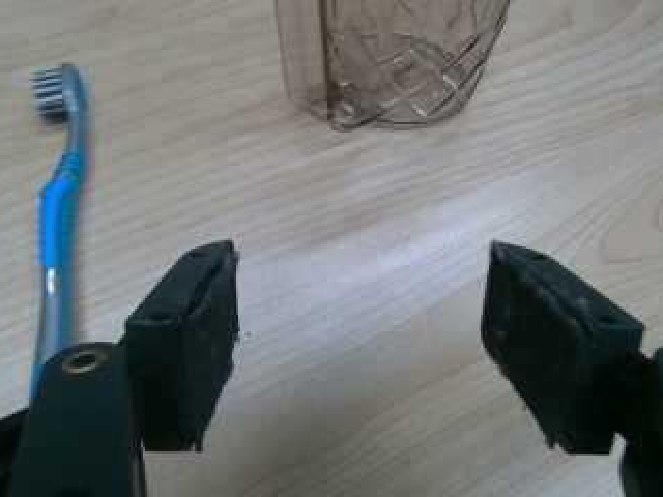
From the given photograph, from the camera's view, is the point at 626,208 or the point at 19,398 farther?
the point at 626,208

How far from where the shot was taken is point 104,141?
178 millimetres

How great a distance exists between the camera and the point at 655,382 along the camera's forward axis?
64mm

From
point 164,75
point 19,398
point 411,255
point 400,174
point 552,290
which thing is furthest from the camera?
point 164,75

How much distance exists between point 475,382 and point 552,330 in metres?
0.065

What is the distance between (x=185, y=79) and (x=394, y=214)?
114 millimetres

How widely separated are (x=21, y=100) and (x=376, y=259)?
0.166 m

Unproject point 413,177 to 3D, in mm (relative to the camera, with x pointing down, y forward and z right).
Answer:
(-28, 178, 32)

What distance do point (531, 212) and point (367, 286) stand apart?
7.2 centimetres

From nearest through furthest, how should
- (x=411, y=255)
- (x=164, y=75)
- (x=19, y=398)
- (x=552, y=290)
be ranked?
(x=552, y=290), (x=19, y=398), (x=411, y=255), (x=164, y=75)

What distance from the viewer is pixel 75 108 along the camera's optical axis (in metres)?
0.174

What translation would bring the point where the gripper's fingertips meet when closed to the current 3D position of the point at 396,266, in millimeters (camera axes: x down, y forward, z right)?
(-2, 42, 16)

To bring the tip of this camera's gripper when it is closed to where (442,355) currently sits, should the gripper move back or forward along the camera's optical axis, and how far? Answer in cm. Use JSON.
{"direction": "forward", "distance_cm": 2.6}

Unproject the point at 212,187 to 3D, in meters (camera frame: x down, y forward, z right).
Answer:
(-0.023, 0.169, -0.045)

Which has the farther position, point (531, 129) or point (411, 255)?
point (531, 129)

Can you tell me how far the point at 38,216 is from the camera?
157mm

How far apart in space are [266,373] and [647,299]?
0.428 feet

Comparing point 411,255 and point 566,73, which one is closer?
point 411,255

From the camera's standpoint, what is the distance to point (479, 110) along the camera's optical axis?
0.662 ft

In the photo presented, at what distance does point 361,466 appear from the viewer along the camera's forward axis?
121 millimetres

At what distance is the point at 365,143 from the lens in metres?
0.186

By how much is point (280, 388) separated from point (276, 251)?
47mm

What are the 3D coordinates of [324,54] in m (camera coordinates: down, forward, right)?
(-0.061, 0.141, -0.002)

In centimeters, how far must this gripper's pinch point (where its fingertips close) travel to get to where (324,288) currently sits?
3.7

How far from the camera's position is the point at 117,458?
0.050 m

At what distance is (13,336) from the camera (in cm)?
13.3

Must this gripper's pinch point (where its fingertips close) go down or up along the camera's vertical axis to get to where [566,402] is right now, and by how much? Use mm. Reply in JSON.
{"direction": "down", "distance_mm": 17}
